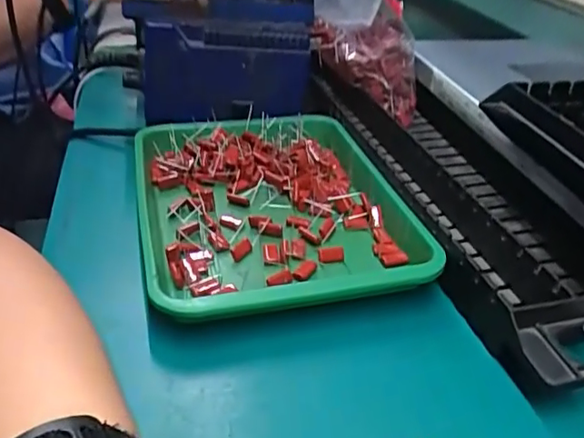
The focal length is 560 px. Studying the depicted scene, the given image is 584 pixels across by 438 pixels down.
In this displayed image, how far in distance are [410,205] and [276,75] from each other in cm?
20.8

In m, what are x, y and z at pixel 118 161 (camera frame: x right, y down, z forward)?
(-0.142, -0.047, 0.455)

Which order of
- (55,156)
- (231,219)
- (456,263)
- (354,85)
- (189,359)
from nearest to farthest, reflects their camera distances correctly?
(189,359) → (456,263) → (231,219) → (354,85) → (55,156)

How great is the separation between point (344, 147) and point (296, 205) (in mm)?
82

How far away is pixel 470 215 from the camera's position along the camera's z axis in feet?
1.187

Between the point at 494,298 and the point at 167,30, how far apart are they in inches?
12.63

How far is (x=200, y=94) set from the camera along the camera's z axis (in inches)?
20.35

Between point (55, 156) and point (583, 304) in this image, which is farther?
point (55, 156)

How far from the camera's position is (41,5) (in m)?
0.674

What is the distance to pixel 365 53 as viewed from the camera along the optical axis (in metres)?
0.512

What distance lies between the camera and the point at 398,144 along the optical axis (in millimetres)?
451

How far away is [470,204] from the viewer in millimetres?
358

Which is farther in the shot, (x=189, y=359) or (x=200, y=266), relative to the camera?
(x=200, y=266)

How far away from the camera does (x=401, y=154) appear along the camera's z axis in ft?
1.464

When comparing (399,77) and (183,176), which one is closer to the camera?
(183,176)

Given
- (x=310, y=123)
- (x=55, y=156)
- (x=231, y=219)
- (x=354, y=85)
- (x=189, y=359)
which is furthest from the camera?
(x=55, y=156)

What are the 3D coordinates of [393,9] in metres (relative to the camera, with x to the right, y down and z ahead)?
(0.098, -0.202, 0.543)

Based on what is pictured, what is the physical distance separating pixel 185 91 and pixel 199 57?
0.047 metres

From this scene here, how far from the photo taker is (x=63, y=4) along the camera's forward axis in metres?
0.684

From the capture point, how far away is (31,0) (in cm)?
66.8

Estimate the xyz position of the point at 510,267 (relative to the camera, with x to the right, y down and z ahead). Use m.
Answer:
(0.126, 0.028, 0.326)

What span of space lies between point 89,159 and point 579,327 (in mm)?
383

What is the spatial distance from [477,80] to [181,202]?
0.397 m
